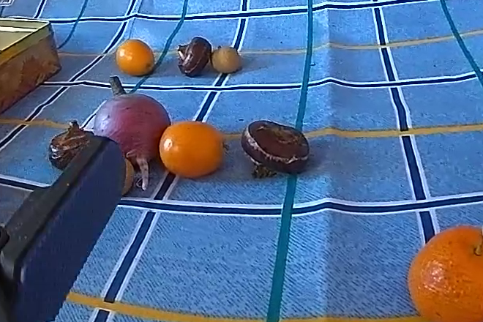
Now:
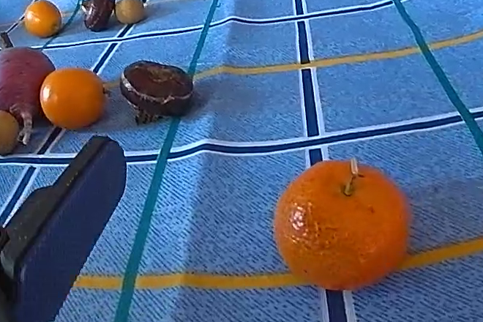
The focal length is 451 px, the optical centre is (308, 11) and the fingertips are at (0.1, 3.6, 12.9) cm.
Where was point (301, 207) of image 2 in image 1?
[442, 264]
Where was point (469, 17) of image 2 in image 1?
out of view
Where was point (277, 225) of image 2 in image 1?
[415, 277]
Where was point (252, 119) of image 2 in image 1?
[364, 181]
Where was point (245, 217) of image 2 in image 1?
[370, 269]
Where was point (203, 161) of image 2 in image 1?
[329, 218]
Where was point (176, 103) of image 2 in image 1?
[296, 163]
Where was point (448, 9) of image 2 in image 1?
out of view
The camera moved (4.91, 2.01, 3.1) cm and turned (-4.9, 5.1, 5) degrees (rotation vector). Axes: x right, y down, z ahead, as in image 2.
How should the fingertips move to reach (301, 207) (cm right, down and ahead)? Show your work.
In image 1: (442, 264)
Lens distortion: too large to triangulate
Estimated depth: about 13.4 cm
Right of the camera: about -0.2 cm
Down from the camera: about 6.3 cm
Offset = (right, down, depth) - fingertips = (-0.2, 6.3, 13.4) - (0.1, 3.6, 12.9) = (-0.3, 2.7, 0.5) cm
Between the fingers? no
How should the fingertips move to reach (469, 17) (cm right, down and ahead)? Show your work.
In image 1: out of view, so can't triangulate
Estimated depth: about 31.2 cm
Right of the camera: about 11.6 cm
Down from the camera: about 0.5 cm
Offset = (right, down, depth) - fingertips = (11.6, 0.5, 31.2) - (0.1, 3.6, 12.9) = (11.5, -3.1, 18.3) cm
Between the fingers? no
